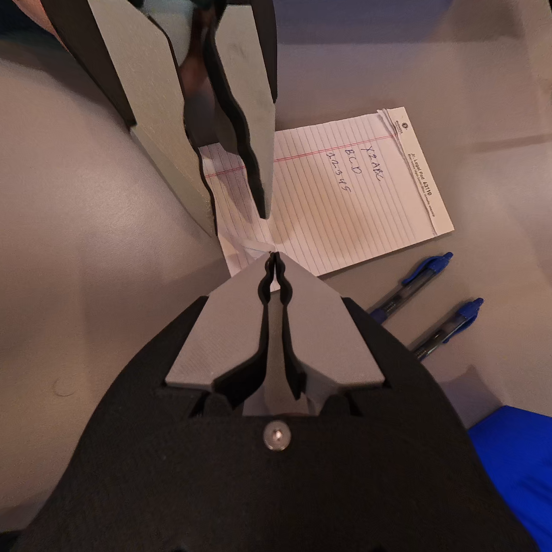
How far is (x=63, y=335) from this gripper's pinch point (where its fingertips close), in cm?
15.1

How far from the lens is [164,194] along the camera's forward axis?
7.00 inches

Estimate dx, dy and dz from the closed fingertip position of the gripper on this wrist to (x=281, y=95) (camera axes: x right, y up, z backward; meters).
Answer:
(0.005, 0.147, -0.054)

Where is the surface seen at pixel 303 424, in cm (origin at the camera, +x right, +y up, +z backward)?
(0.6, -3.3, -5.2)

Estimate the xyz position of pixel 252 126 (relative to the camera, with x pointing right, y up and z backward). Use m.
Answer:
(-0.013, 0.083, -0.128)

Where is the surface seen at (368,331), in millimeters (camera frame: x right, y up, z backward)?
(32, -19, -80)

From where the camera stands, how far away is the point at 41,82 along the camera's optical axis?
174 mm

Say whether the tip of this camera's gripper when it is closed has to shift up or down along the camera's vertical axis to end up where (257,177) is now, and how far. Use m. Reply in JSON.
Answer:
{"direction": "up", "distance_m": 0.045}

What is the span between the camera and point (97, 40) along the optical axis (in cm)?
8.9

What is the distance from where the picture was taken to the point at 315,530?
0.038m

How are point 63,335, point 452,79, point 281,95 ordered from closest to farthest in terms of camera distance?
point 63,335
point 281,95
point 452,79

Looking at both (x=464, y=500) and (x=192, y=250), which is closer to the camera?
(x=464, y=500)

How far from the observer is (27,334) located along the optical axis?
151 mm

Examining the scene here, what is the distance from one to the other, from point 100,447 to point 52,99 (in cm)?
24.6

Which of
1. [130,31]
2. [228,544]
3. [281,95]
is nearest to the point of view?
[228,544]

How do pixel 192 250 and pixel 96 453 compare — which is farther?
pixel 192 250

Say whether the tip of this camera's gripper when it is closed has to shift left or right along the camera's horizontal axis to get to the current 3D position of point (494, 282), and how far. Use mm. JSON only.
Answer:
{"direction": "right", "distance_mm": 204}

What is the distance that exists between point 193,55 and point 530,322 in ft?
1.122

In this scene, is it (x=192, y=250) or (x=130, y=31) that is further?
(x=192, y=250)

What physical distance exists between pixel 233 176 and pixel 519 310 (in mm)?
287

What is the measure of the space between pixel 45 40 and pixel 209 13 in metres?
0.161

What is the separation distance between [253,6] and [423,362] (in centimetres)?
25.7

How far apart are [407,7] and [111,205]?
35.7 centimetres

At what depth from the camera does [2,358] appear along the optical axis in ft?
0.482

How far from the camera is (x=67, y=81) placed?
0.177 metres

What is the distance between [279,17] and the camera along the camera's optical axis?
0.217 m

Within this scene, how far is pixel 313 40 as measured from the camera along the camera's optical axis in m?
0.220
